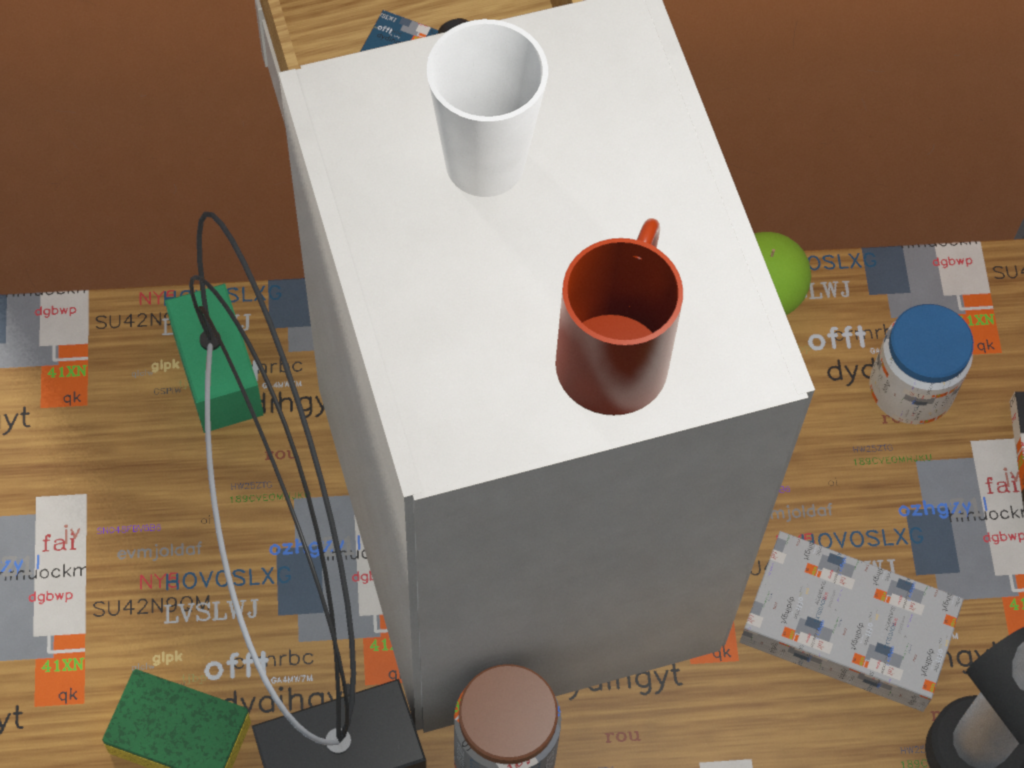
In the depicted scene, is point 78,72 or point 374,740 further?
point 78,72

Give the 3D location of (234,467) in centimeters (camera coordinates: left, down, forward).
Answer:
(23.8, 7.2, 185.0)

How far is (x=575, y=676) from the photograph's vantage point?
173.5 cm

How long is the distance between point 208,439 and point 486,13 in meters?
0.400

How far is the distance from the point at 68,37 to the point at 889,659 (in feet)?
2.923

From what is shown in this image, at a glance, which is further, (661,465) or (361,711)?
(361,711)

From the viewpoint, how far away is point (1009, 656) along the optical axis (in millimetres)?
1573

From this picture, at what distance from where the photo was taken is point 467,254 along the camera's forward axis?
4.552 ft

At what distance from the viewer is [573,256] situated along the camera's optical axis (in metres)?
1.389

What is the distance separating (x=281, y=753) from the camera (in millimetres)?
1667

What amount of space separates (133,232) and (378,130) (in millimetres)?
853

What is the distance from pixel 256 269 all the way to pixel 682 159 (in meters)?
0.972

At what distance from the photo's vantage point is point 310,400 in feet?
6.167

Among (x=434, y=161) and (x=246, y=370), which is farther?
(x=246, y=370)

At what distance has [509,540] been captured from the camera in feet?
4.660

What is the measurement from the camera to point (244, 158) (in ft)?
6.930

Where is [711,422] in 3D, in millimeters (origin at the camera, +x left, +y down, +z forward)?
(-124, 24, 1340)
